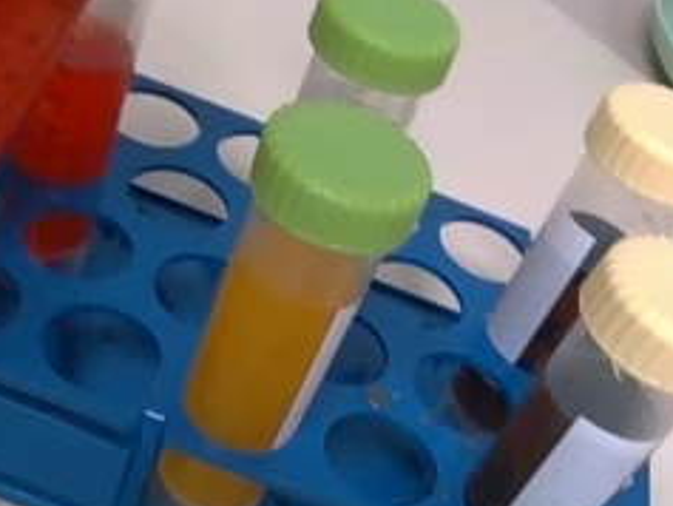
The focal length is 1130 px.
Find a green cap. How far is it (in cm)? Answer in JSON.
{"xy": [342, 174], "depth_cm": 20.9}
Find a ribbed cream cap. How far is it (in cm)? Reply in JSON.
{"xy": [668, 314], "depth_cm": 20.7}
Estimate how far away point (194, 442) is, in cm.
25.0
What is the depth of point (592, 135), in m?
0.262
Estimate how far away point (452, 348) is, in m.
0.299
